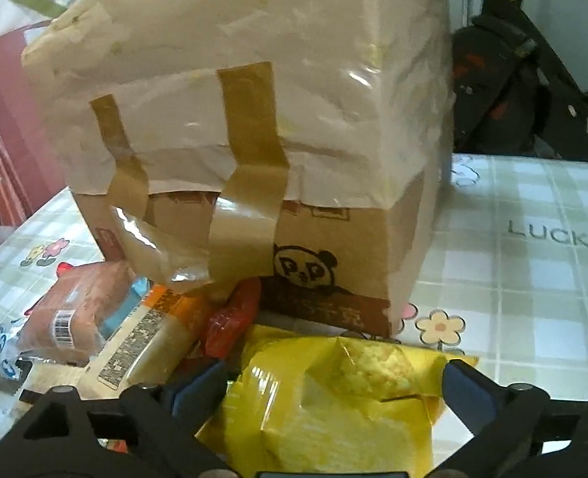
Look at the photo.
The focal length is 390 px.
[request] camera to the spot at (x=54, y=289) distance pls
I need it in millimetres. No need to be exact. Number only.
[reply] 273
[request] Can you tell how far the spot at (x=517, y=149) is from the camera? I need it in millimetres. No need to be exact. Number only.
[reply] 1131
[request] If I'm looking through this camera, how far away is the spot at (x=100, y=155)? I need it in millimetres. No need to be exact. Number only.
[reply] 245
[request] Camera-to-spot at (x=513, y=119) range? I need it in millimetres. No need to be exact. Number only.
[reply] 1081
